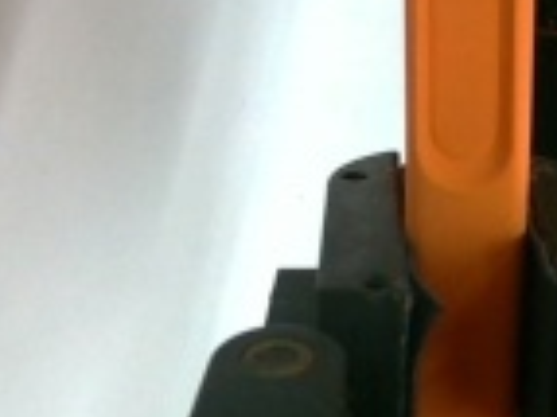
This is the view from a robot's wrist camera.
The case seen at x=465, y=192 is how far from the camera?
Around 3.3 inches.
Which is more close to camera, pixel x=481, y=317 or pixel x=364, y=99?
pixel x=481, y=317
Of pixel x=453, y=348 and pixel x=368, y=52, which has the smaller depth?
pixel x=453, y=348
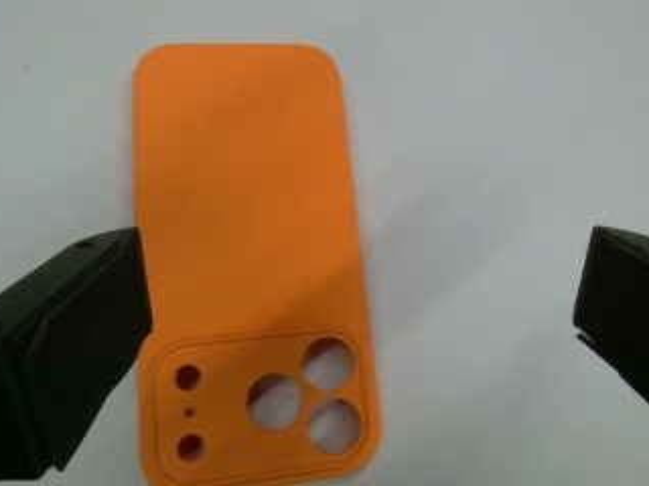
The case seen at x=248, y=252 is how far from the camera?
Around 5.7 inches.
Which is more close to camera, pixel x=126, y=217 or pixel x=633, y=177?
pixel x=126, y=217
